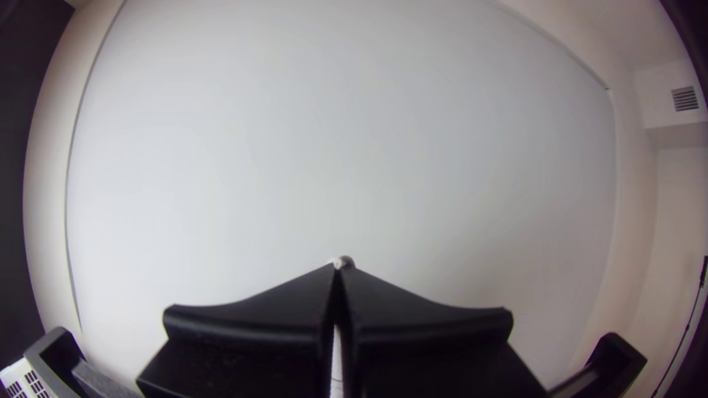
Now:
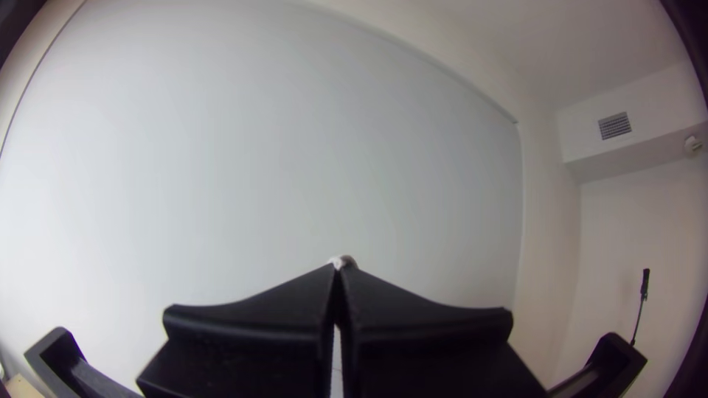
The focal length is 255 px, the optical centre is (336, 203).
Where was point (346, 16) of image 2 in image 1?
out of view
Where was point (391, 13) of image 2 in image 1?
out of view
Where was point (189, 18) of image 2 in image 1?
out of view
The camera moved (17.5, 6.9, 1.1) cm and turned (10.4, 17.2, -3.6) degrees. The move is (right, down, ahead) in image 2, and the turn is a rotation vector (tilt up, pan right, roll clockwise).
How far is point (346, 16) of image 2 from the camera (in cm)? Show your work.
In image 1: out of view, so can't triangulate
Estimated depth ≈ 62.3 cm
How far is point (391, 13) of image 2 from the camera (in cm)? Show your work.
In image 1: out of view, so can't triangulate
Estimated depth ≈ 66.3 cm
